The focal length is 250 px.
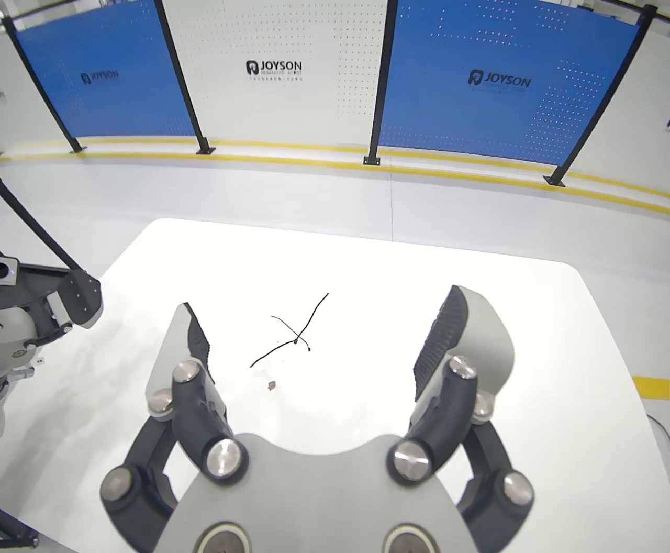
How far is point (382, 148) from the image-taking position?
2176 mm

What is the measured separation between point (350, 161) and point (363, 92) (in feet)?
1.638

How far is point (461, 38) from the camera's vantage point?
1436 millimetres

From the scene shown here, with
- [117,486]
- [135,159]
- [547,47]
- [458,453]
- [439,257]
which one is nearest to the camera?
[117,486]

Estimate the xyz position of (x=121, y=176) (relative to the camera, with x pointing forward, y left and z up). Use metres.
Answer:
(2.122, 1.780, 0.885)

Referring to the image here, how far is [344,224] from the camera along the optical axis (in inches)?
63.40

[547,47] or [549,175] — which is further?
[549,175]

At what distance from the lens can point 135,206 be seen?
183.0 centimetres

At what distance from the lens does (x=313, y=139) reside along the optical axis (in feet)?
7.202

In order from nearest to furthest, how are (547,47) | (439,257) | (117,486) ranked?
(117,486) → (439,257) → (547,47)

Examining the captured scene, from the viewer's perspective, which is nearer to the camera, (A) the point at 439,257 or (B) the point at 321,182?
(A) the point at 439,257

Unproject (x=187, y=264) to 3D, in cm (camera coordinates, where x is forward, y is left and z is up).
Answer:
(53.6, 29.7, 2.8)

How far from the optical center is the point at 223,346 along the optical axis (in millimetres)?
416

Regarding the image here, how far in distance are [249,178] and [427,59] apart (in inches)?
58.93

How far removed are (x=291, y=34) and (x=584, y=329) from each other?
7.517 feet

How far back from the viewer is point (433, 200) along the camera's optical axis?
1752 mm

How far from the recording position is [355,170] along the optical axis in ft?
6.683

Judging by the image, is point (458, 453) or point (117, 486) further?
point (458, 453)

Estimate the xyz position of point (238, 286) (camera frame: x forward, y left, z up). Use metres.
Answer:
(0.495, 0.174, -0.017)

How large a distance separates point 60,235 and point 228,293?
202.0 cm

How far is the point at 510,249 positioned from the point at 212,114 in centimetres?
252.5

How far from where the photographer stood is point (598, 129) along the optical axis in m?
1.657

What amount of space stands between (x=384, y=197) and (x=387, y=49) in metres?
0.958
